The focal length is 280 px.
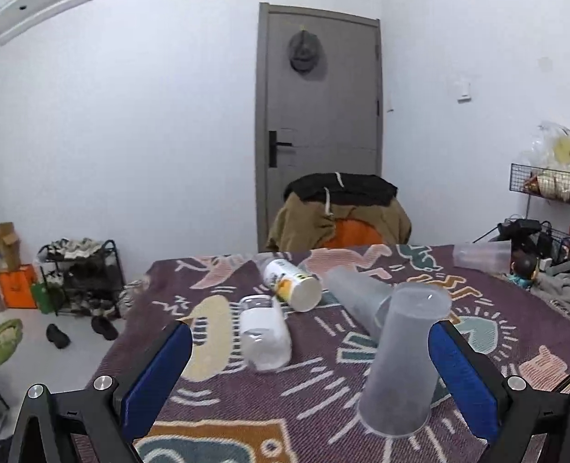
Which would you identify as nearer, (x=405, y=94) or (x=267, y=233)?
(x=405, y=94)

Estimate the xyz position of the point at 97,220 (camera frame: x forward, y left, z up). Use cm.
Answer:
(165.7, 131.4, 8.7)

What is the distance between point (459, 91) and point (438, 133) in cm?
27.2

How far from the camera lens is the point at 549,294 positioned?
15.32 inches

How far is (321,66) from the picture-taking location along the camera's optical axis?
1655 millimetres

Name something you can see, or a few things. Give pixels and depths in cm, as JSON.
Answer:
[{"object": "white can", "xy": [292, 282], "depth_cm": 45.4}, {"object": "tall frosted translucent plastic cup", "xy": [403, 361], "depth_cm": 20.2}]

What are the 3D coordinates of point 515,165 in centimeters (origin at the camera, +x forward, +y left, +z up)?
(67.8, -74.5, 22.5)

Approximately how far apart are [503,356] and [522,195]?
0.820 m

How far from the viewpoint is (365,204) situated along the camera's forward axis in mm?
1196

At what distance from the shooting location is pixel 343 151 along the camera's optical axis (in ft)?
6.066

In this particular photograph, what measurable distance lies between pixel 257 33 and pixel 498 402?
2.021 metres

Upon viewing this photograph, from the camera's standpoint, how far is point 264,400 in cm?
28.0

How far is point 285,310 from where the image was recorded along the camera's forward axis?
47.2 cm

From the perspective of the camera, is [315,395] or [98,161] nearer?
[315,395]

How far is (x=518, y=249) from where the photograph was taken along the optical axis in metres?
0.581

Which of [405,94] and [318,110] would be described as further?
[318,110]

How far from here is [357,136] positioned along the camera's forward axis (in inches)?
72.22

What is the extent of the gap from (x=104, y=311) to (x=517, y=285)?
207.1 cm
